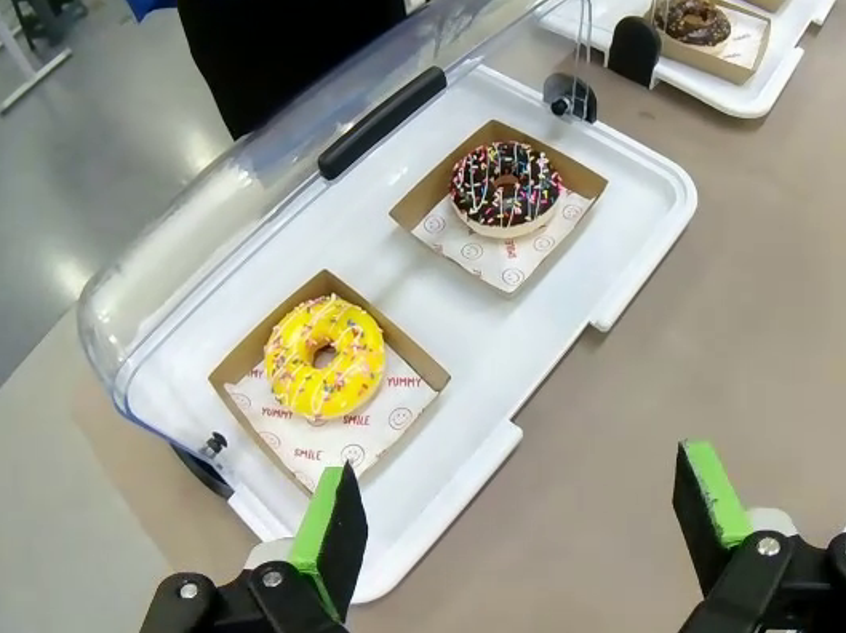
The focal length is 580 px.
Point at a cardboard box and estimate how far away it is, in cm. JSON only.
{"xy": [765, 0], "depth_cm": 65.4}
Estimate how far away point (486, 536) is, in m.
0.381
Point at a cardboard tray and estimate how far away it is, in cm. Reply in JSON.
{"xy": [247, 354], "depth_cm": 42.6}
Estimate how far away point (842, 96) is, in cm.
59.6
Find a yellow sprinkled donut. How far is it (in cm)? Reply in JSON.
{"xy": [325, 394], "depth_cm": 39.5}
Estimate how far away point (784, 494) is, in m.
0.387
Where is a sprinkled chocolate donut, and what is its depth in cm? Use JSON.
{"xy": [506, 186], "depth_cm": 48.3}
